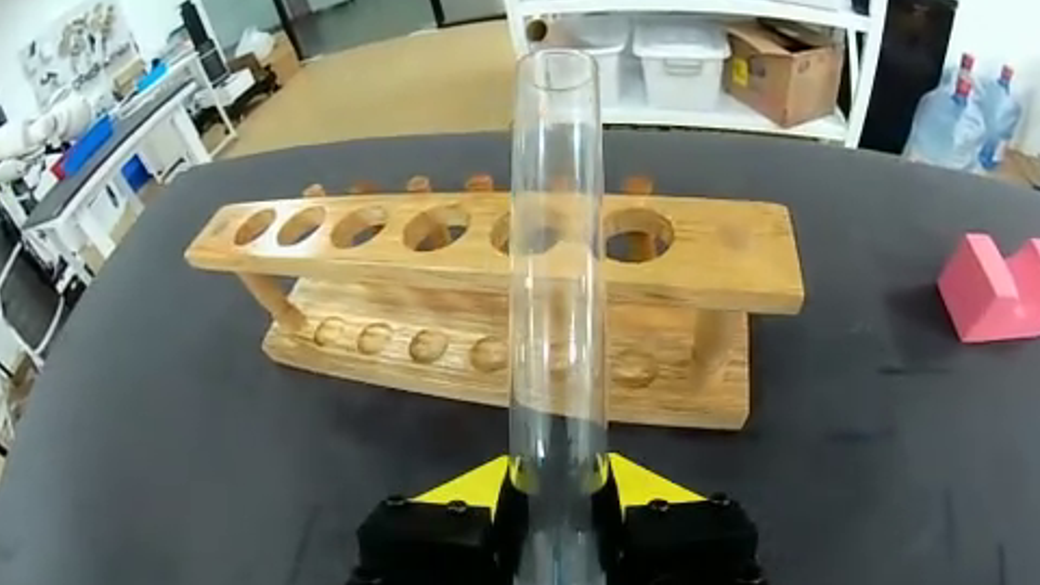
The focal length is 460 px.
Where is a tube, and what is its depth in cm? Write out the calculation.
Position in the image: (555, 148)
Edges: (510, 421), (605, 421)
Size in the image = 605 - 510 = 95 px
Actual size ~ 2.0 cm
Depth = focal length * actual size / size in the image = 460 * 2.0 / 95 = 9.7 cm
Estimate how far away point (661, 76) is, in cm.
132.4
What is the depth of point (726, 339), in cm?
14.5
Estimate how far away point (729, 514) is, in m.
0.075
